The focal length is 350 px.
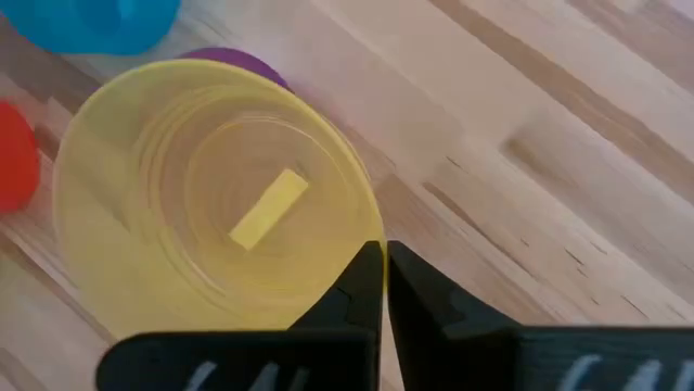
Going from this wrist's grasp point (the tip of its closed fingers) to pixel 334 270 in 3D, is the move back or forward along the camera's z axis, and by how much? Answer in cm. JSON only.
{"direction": "forward", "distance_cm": 4.0}

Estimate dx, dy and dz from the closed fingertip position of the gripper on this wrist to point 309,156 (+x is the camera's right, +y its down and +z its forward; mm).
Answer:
(-28, -34, 31)

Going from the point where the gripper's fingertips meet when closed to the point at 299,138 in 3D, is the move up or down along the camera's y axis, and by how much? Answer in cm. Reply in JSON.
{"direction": "up", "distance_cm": 4.1}

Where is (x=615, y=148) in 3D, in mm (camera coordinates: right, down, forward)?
(154, -28, 203)

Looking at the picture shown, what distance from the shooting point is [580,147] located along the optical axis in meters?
0.207

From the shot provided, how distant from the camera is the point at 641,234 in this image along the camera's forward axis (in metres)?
0.207

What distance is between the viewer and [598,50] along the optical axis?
7.82 inches

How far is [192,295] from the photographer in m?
0.157

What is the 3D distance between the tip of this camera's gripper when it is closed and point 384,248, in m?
0.003

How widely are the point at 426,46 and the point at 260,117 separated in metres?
0.130

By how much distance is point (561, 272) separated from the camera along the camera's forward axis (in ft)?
0.715

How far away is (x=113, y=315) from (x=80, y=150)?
0.074 metres

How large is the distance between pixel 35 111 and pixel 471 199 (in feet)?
1.134

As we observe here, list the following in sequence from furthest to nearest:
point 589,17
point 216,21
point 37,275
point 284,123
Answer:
point 37,275 → point 216,21 → point 589,17 → point 284,123

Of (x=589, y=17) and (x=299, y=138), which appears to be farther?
(x=589, y=17)

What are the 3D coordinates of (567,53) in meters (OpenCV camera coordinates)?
(0.125, -0.083, 0.202)

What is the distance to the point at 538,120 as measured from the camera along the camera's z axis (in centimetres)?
21.0

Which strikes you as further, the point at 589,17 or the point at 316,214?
the point at 589,17

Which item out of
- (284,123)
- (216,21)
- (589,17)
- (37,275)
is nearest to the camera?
(284,123)

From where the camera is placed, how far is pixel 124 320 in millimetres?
157

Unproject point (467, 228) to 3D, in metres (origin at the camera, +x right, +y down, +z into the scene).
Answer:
(0.074, 0.021, 0.226)

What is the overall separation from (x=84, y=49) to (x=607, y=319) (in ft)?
1.285

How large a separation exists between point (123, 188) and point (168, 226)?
0.94 inches

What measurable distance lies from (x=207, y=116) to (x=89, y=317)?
270mm

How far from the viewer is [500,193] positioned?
21.9 centimetres

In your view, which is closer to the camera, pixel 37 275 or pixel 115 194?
pixel 115 194

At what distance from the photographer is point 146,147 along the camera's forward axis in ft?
0.459
